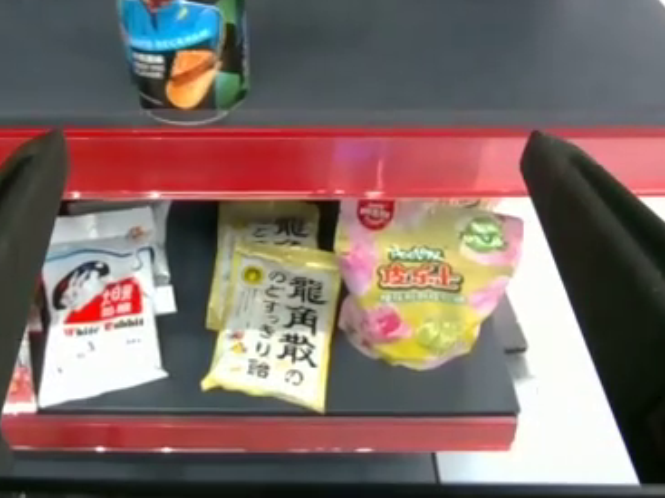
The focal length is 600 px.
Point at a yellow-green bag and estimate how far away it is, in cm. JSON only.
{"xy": [426, 281], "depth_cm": 58.1}
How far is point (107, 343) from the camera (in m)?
0.647
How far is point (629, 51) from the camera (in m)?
0.347
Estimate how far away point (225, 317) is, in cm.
66.9
